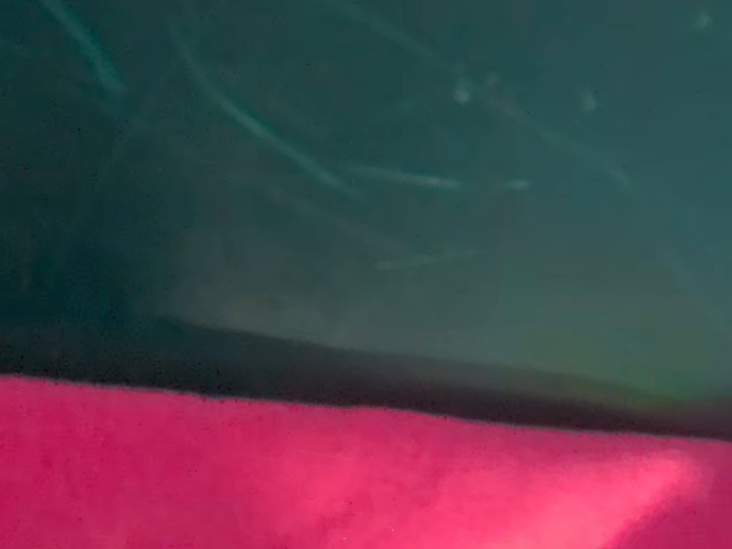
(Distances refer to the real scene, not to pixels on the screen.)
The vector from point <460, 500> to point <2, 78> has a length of 70 mm.
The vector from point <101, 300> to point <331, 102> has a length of 29 mm.
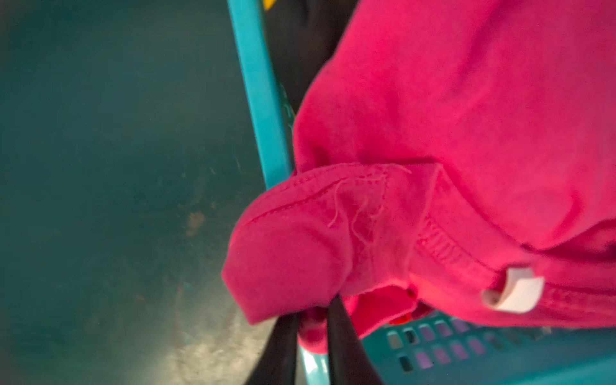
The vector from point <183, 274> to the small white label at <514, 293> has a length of 238 mm.
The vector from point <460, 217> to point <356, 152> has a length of 55 mm.
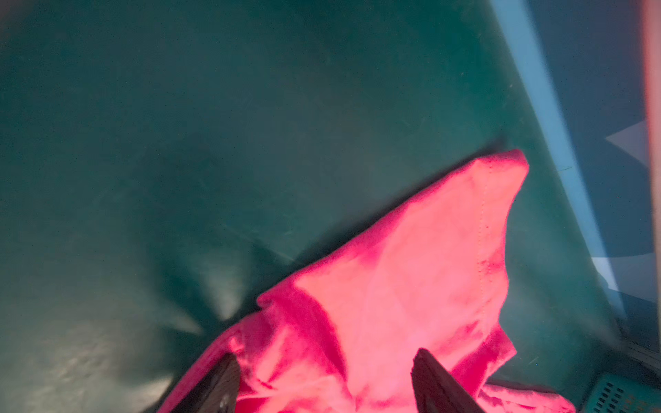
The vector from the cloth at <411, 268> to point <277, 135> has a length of 99 mm.
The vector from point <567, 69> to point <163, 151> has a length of 211 mm.
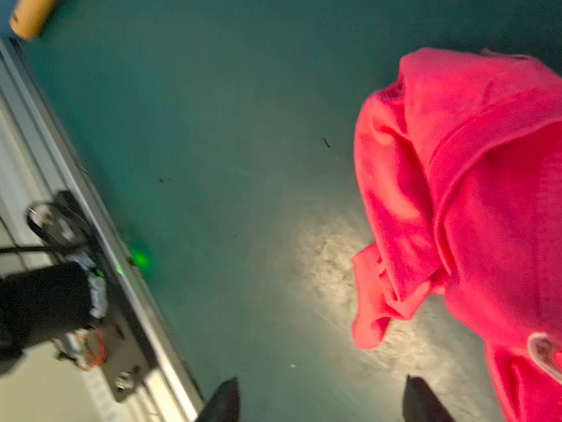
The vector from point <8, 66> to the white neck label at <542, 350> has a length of 558 mm.
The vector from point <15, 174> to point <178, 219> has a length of 280 mm.
